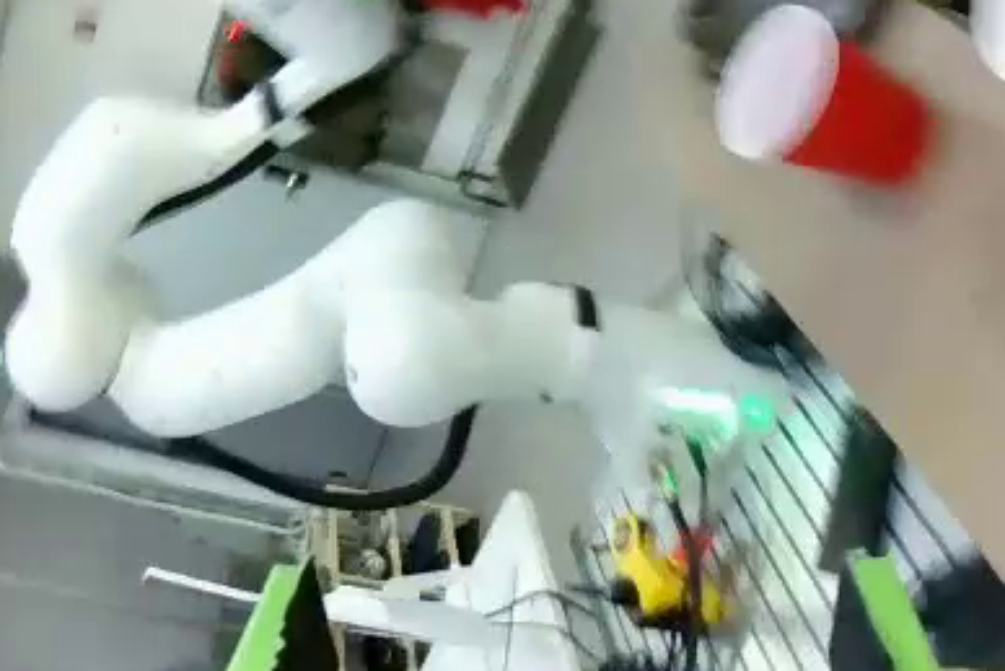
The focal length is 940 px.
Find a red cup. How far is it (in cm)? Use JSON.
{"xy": [804, 102], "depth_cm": 51.4}
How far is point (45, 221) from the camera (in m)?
0.694
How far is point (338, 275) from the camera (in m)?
0.804
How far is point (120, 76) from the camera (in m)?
3.349
